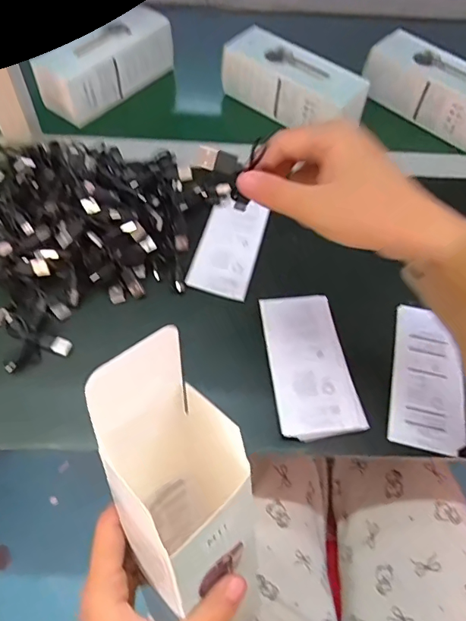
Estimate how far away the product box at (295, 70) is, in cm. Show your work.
Opposite edges: (222, 52), (360, 120)
Actual size: about 17.9 cm
Size in pixels = sqrt((360 - 222)^2 + (120 - 52)^2) = 154 px
Focal length: about 470 px
Depth = focal length * actual size / size in pixels = 470 * 17.9 / 154 = 54.6 cm
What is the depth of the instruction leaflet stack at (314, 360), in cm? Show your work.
Opposite edges: (301, 296), (326, 437)
Actual size: about 12.0 cm
Size in pixels = sqrt((326 - 301)^2 + (437 - 296)^2) = 143 px
Depth = focal length * actual size / size in pixels = 470 * 12.0 / 143 = 39.4 cm
